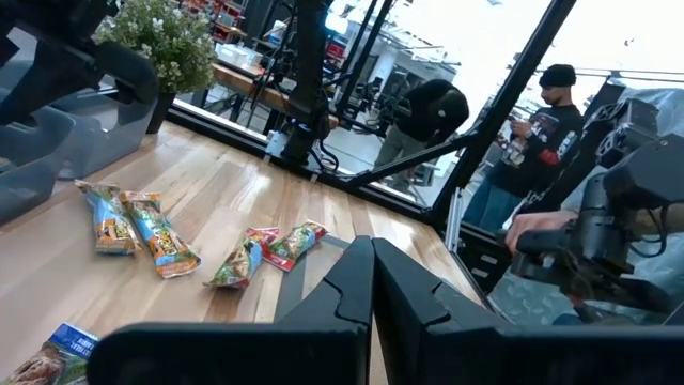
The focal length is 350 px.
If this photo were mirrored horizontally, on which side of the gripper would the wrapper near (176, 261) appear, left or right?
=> right
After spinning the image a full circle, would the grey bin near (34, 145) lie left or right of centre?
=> left
